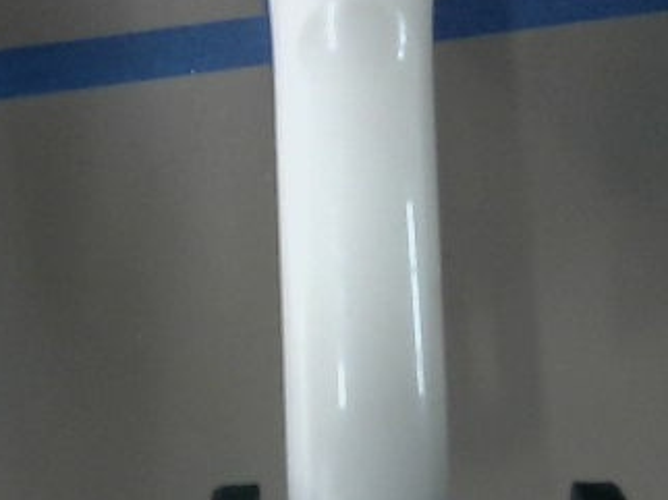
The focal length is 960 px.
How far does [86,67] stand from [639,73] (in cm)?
11.3

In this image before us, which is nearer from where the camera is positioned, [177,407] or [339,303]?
[339,303]

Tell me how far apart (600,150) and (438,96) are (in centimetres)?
3.7

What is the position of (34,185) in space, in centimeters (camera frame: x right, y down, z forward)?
(-6.2, -1.3, 19.9)

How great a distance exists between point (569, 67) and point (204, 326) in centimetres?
9.6

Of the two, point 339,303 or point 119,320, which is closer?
point 339,303

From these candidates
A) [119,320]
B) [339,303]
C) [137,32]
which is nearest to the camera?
[339,303]

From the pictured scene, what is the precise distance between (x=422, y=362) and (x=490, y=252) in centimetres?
8.9

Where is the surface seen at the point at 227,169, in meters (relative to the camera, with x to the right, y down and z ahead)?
(-0.022, -0.017, 0.200)

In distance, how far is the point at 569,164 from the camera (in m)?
0.20

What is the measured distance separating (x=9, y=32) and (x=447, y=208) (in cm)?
9.6

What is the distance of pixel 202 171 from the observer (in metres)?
0.20

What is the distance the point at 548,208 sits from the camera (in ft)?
0.68

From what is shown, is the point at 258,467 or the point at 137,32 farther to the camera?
the point at 258,467

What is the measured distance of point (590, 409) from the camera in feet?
0.75

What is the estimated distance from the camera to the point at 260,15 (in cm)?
18.8

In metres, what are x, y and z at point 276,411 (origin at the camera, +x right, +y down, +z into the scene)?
(-0.013, 0.037, 0.223)

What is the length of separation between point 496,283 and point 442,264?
0.01 meters

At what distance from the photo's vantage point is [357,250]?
0.12 meters

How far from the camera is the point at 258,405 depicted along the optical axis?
222 millimetres

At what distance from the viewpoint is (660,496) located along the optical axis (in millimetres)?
238

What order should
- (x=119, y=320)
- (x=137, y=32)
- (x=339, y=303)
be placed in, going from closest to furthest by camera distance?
(x=339, y=303) < (x=137, y=32) < (x=119, y=320)

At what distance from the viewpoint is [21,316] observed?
0.689 feet
